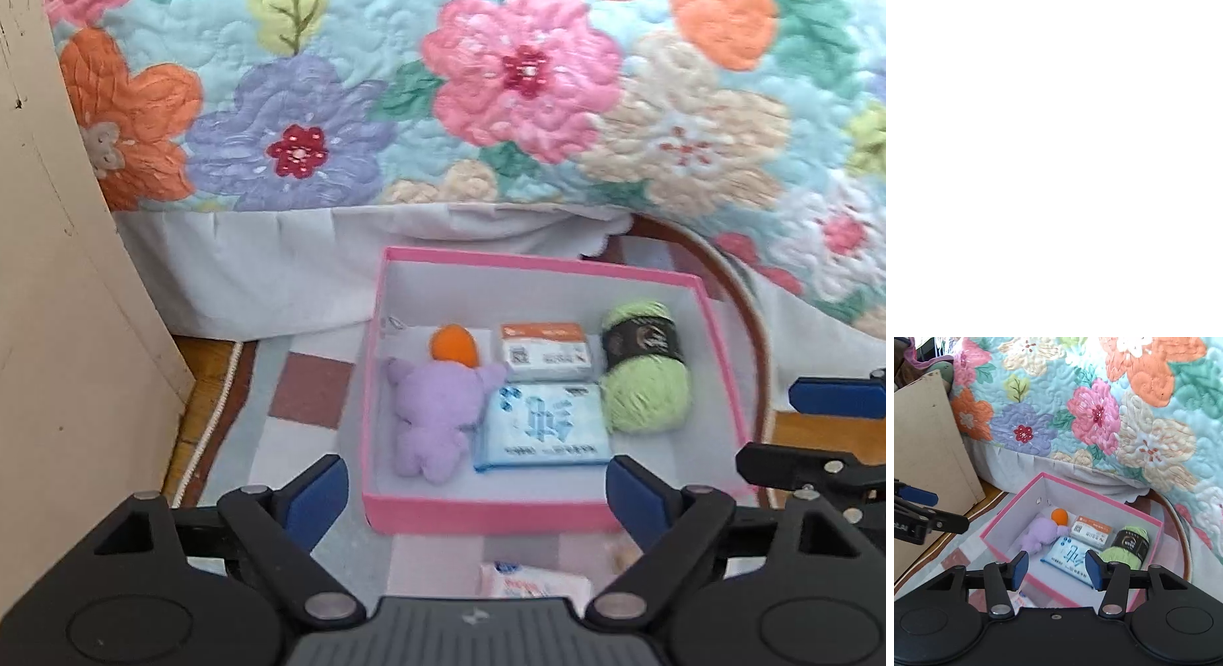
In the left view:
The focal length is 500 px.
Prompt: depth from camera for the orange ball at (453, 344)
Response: 42.8 cm

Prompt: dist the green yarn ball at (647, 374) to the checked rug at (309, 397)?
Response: 29.2 cm

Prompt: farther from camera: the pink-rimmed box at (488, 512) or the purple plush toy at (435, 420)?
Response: The purple plush toy

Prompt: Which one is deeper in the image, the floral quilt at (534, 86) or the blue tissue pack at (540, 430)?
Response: The blue tissue pack

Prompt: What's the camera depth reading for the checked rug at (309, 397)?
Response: 42.2 cm

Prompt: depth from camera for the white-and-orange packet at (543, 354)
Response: 43.9 cm

